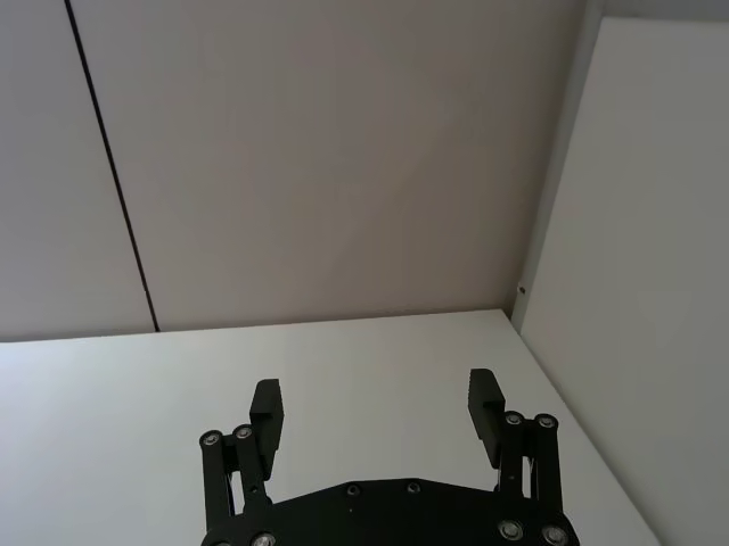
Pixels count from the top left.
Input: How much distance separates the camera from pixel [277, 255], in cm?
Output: 49.7 centimeters
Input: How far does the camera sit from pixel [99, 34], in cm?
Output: 36.6 centimeters
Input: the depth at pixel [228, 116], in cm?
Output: 41.3 centimeters
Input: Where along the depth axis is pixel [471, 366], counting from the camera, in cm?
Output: 49.0 centimeters
